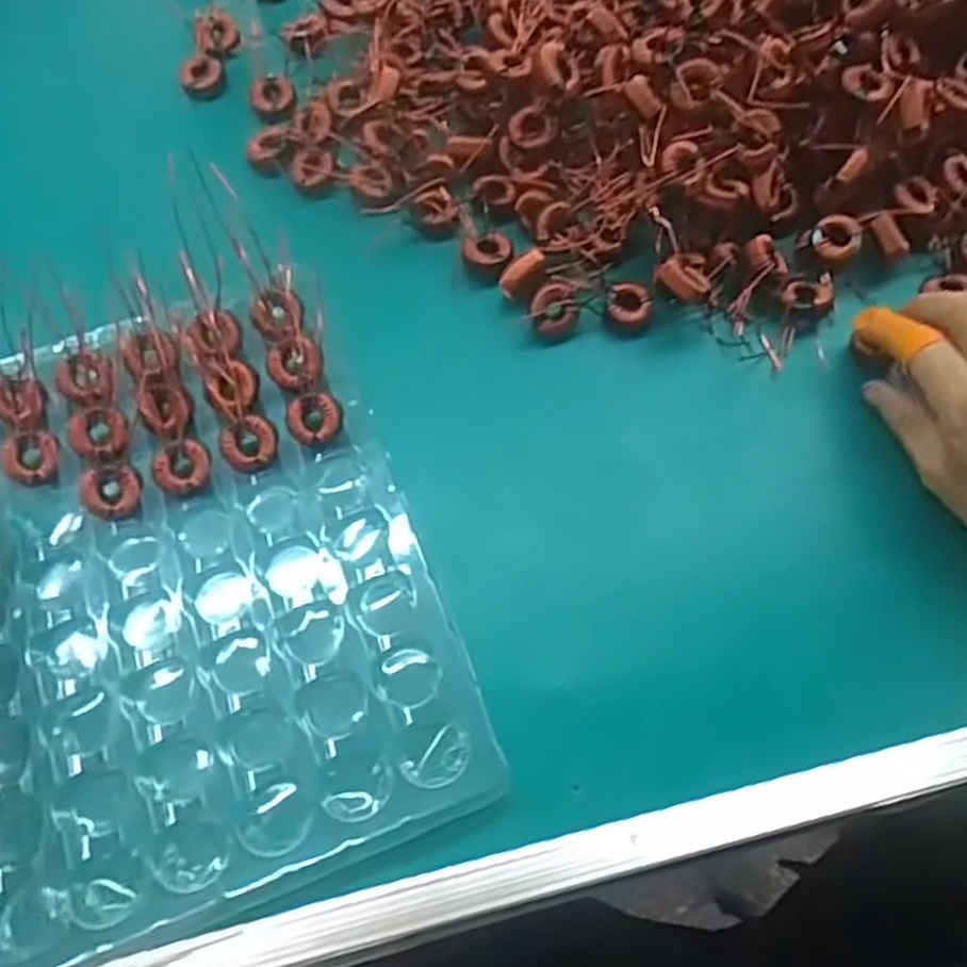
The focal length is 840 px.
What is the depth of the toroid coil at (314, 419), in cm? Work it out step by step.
Endpoints: (286, 419), (343, 419)
Actual size ≈ 2.8 cm
Size in pixels = 343 − 286 = 57 px
Distance from the camera = focal length × actual size / size in pixels = 840 × 2.8 / 57 = 41.3 cm
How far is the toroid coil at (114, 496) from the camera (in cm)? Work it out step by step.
Endpoints: (79, 492), (142, 492)
Actual size ≈ 3.0 cm
Size in pixels = 142 − 79 = 63 px
Distance from the camera = focal length × actual size / size in pixels = 840 × 3.0 / 63 = 40.0 cm
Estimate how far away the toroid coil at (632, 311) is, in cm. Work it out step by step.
Endpoints: (628, 282), (628, 335)
Actual size ≈ 2.8 cm
Size in pixels = 335 − 282 = 53 px
Distance from the camera = focal length × actual size / size in pixels = 840 × 2.8 / 53 = 44.4 cm
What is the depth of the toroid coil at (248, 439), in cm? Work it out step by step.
Endpoints: (249, 413), (249, 473)
Actual size ≈ 2.9 cm
Size in pixels = 473 − 413 = 60 px
Distance from the camera = focal length × actual size / size in pixels = 840 × 2.9 / 60 = 40.6 cm
